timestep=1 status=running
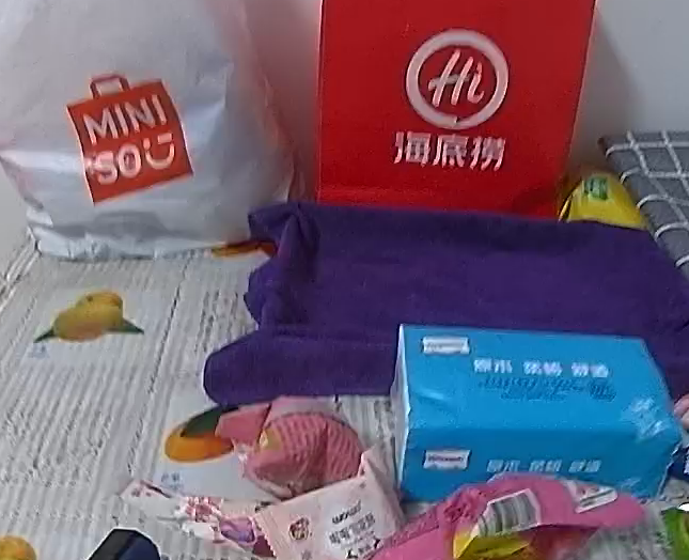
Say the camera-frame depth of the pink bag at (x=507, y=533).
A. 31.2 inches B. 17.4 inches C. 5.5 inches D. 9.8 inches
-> D
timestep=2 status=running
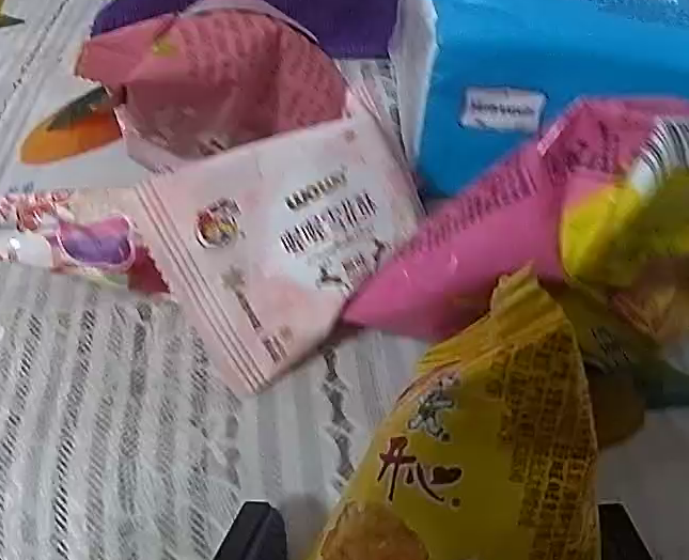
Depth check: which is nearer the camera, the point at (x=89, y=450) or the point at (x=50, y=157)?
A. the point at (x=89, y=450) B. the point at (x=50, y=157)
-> A
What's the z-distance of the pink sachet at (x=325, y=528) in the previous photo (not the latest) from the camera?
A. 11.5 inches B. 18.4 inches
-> A
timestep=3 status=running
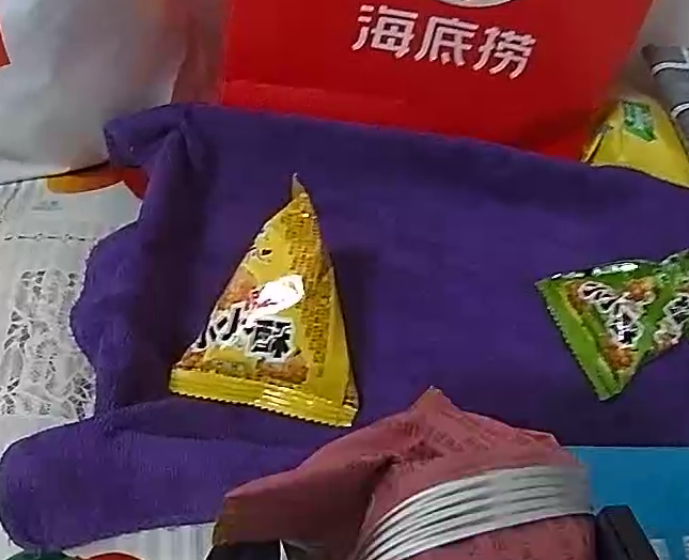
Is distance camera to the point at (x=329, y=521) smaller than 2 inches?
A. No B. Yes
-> A
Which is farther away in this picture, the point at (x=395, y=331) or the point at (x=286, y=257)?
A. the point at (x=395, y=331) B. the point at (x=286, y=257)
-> A
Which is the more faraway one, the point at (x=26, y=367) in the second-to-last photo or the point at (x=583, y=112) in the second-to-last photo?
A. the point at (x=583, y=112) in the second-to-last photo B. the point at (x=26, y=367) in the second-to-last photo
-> B
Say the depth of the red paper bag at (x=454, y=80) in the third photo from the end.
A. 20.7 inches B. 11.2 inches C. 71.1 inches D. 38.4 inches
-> A
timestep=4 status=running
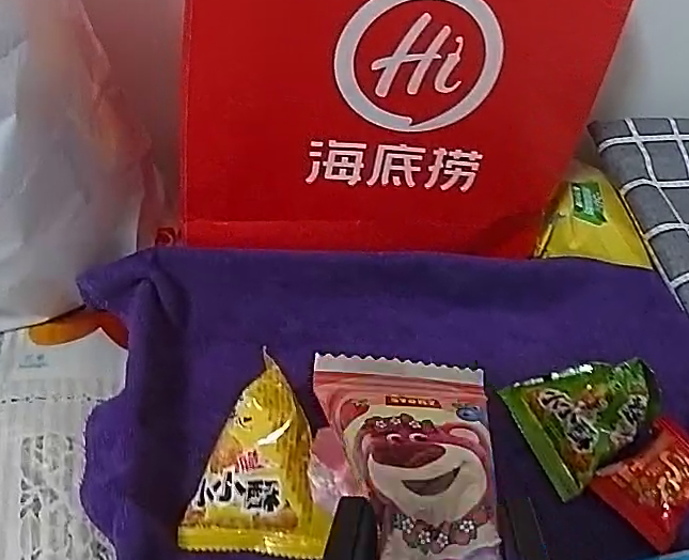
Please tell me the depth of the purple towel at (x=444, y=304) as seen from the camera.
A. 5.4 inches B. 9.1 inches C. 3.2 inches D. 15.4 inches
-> D
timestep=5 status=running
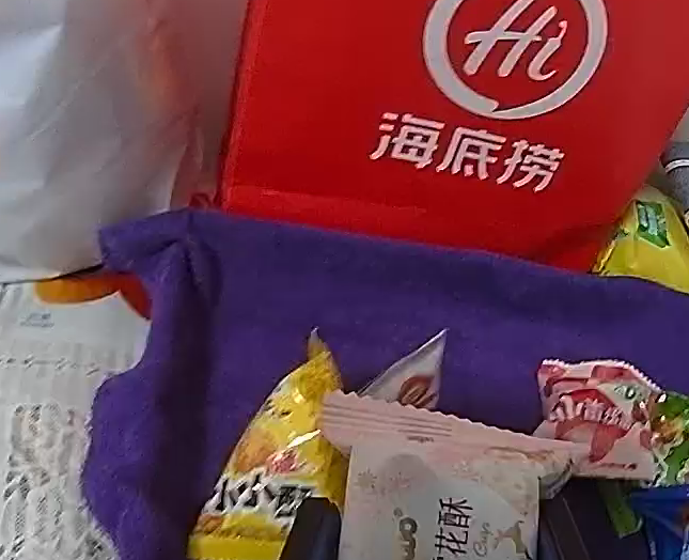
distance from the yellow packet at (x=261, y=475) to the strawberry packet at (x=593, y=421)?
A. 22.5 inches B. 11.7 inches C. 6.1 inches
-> C
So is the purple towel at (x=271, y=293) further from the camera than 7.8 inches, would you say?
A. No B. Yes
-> B
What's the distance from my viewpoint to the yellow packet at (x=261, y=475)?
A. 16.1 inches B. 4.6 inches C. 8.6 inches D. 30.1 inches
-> C
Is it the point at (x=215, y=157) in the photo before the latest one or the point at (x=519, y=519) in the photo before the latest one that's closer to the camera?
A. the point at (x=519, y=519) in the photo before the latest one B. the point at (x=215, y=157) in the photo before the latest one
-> A
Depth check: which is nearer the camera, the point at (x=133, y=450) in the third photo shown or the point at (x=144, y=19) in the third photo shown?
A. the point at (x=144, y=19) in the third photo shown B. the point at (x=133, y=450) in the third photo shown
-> B
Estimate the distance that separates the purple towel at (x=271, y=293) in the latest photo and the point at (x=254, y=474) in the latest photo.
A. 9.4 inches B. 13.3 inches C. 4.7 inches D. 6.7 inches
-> C
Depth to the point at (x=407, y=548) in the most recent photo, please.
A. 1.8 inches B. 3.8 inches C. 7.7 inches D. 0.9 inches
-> B
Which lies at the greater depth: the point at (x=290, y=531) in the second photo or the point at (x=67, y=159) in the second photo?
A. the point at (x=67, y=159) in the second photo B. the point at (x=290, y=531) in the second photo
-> A
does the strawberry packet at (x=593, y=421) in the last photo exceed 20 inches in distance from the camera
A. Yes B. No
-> B
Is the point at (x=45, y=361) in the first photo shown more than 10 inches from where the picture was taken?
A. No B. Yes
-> B
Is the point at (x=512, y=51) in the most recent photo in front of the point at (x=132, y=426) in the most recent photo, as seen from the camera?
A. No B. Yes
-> A
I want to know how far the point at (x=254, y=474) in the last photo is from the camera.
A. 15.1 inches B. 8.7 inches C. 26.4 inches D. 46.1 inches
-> B
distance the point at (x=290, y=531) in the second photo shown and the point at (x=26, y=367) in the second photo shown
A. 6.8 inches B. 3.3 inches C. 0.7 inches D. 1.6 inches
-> B
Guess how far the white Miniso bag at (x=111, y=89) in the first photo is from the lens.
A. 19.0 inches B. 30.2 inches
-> A
